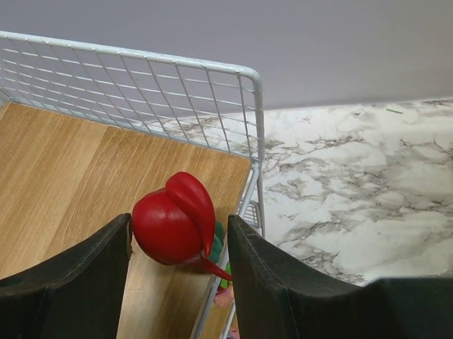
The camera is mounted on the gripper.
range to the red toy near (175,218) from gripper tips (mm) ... 19
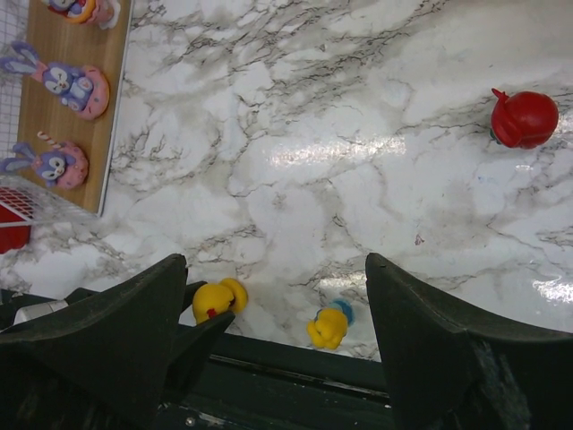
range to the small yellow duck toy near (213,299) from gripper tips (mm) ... 198
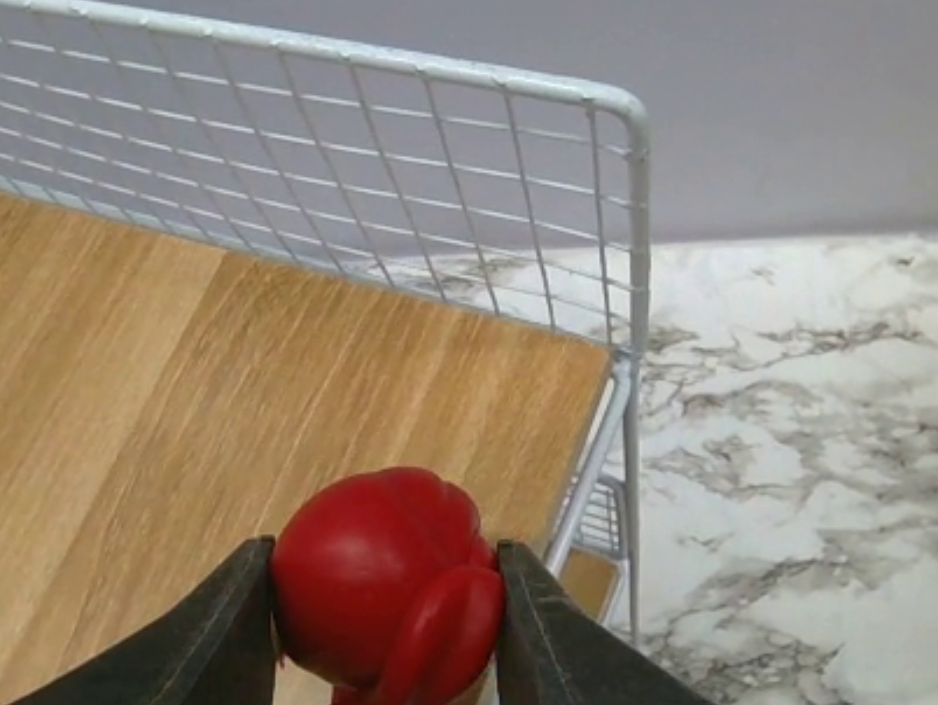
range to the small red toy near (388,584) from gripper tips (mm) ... 25
